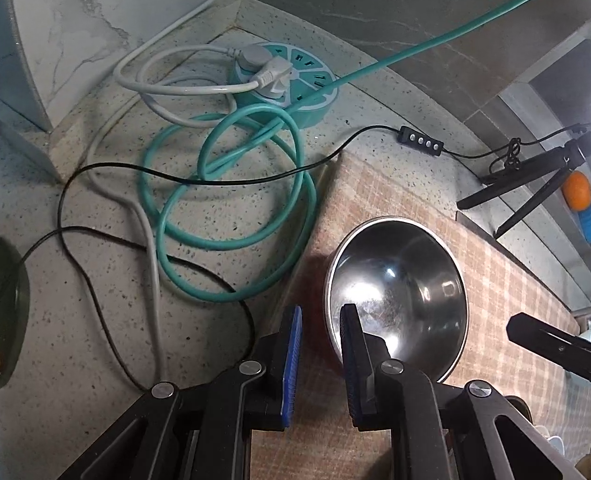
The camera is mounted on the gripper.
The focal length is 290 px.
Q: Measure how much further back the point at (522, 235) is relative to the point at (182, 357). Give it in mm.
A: about 204 millimetres
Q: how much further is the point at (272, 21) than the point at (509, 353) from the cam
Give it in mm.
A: about 47 millimetres
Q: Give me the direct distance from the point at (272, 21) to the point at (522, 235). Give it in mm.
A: about 520 millimetres
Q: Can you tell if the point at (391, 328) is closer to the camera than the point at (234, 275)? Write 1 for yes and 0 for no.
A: 1
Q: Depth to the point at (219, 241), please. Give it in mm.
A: about 215 millimetres
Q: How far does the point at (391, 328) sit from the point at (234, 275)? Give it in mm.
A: about 121 millimetres
